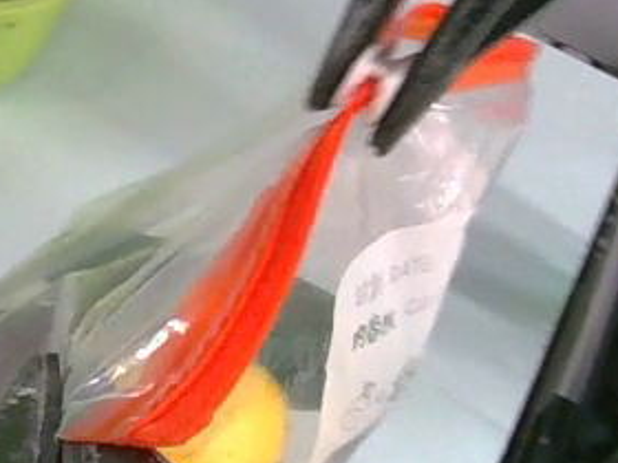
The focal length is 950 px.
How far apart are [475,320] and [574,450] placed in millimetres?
80

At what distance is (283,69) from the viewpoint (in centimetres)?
60.8

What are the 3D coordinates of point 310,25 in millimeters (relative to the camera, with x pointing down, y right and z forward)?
(-136, -3, 650)

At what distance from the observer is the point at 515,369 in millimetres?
506

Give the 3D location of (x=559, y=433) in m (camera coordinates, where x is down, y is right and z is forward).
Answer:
(0.095, 0.112, 0.481)

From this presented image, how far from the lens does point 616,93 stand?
0.709 metres

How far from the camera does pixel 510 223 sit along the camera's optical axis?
581 millimetres

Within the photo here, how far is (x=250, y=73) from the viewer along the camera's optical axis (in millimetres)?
595

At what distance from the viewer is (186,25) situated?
1.988 feet

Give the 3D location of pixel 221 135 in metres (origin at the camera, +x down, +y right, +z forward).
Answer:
(-0.055, -0.051, 0.548)

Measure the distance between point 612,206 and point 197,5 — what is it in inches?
11.10

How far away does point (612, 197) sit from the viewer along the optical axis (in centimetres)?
63.3

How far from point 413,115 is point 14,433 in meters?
0.117

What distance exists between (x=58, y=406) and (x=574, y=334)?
1.478ft

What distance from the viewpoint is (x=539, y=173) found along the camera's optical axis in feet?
2.042

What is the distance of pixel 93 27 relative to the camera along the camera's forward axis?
1.884 feet
